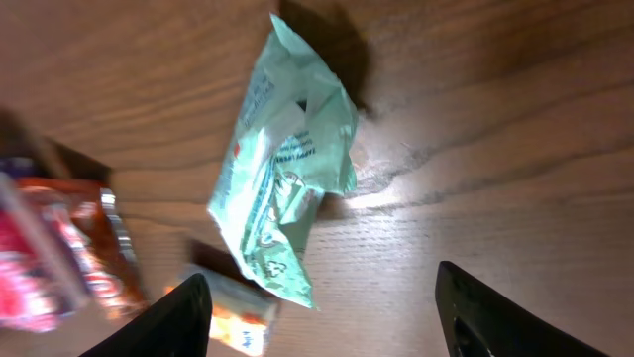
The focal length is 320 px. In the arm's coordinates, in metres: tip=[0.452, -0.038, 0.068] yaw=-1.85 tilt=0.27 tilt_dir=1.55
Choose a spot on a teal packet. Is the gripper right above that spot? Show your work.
Teal packet: pixel (287, 164)
Going straight down, the gripper lands at: (355, 174)
Gap right in the picture ≈ -0.017 m
Gap up in the picture ≈ 0.027 m
Picture right, in the arm's axes = (cos(yaw), sin(yaw)) = (cos(-1.85), sin(-1.85)) = (-0.276, -0.961)
Picture up, in the arm's axes = (-sin(yaw), cos(yaw)) = (0.961, -0.276)
Move = gap right × picture right + gap up × picture up = -0.017 × (-0.276, -0.961) + 0.027 × (0.961, -0.276) = (0.031, 0.009) m
Goal = tip + move = (0.452, -0.038) + (0.031, 0.009) = (0.483, -0.029) m
Distance to move = √(0.031² + 0.009²) = 0.032 m
Lined up (within 0.02 m)? 0.032 ≥ 0.02, so no
